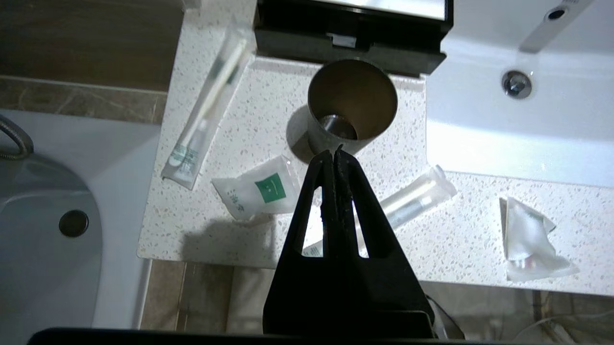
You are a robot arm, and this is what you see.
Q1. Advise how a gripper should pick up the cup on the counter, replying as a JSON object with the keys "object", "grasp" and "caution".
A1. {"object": "cup", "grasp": "pinch the rim from above with one finger inside and one outside", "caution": "lift straight up and avoid knocking the packets nearby"}

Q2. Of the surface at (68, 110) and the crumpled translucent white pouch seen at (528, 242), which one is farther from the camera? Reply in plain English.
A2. The surface at (68, 110) is deeper.

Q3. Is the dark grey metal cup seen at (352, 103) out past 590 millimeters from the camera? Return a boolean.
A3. false

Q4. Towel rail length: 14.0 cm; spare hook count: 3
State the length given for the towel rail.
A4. 14.0 cm

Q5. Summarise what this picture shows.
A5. A black gripper hangs over a speckled white counter holding a cup and several translucent packets, with a white sink basin on the right and a white tub with a drain on the left.

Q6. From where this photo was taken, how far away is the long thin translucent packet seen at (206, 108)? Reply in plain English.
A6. Depth: 352 millimeters.

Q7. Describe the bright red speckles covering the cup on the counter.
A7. The cup has no bright red speckles; it is a plain greyish colour.

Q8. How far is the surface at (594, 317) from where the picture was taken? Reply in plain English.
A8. Estimated at 1213 millimeters.

